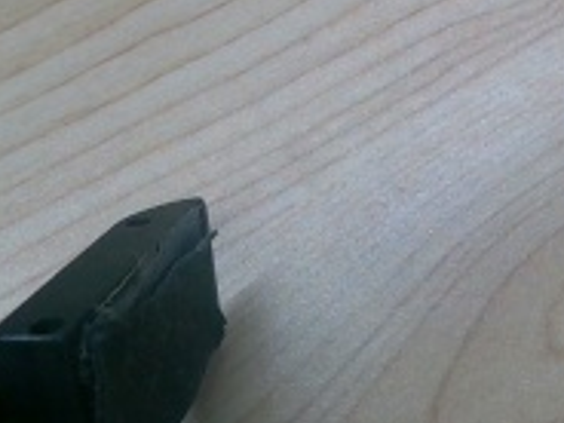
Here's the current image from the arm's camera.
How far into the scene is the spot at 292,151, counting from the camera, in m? 0.119 m.
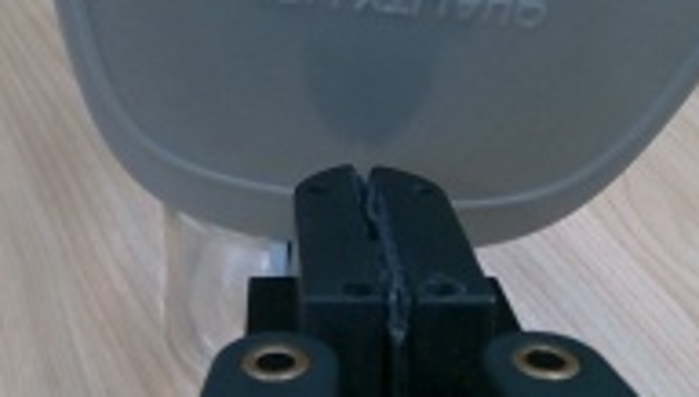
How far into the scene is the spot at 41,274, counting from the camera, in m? 0.221 m.
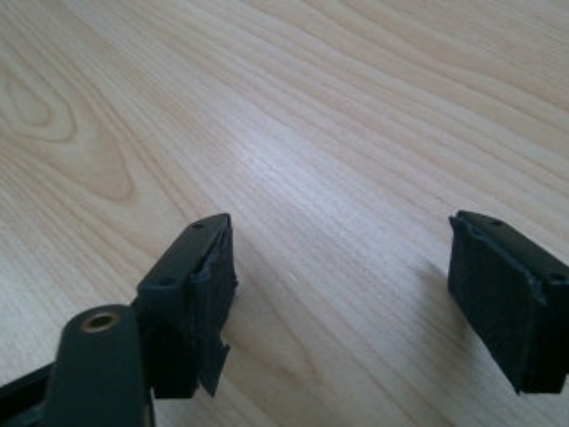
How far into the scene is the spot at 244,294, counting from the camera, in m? 0.108 m.
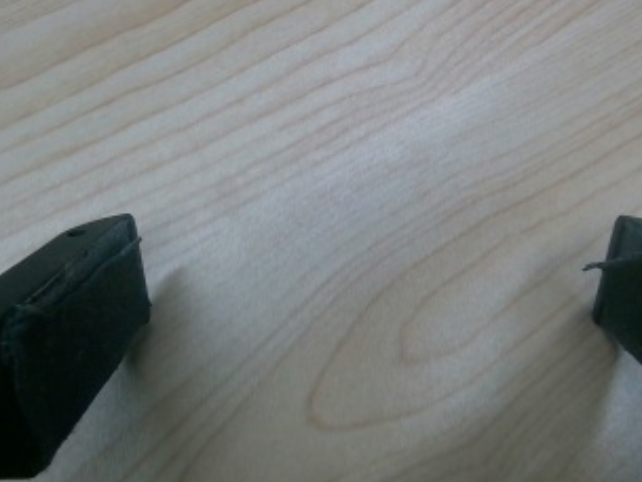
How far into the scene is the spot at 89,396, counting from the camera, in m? 0.069 m.
